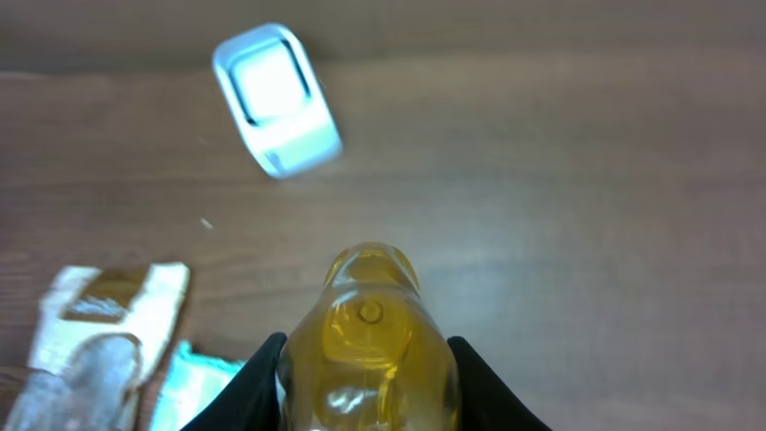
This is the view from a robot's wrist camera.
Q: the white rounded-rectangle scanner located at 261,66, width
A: I'd put it at 90 mm.
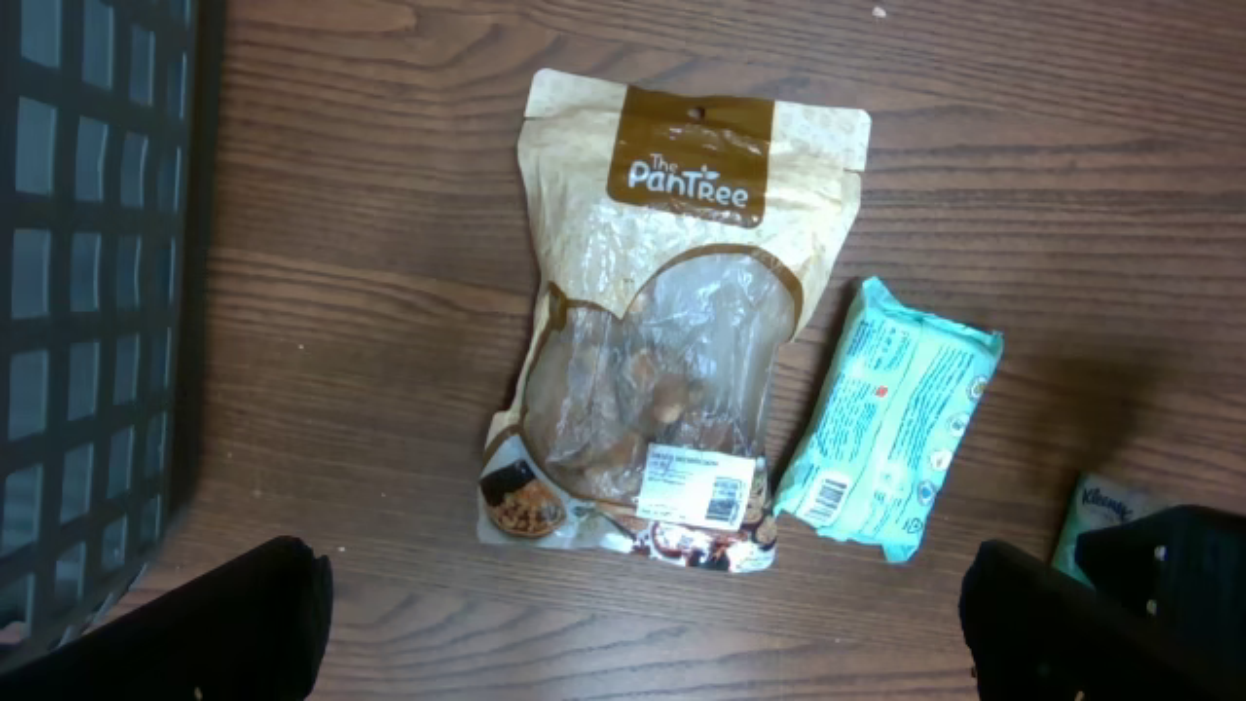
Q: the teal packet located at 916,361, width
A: I'd put it at 71 mm.
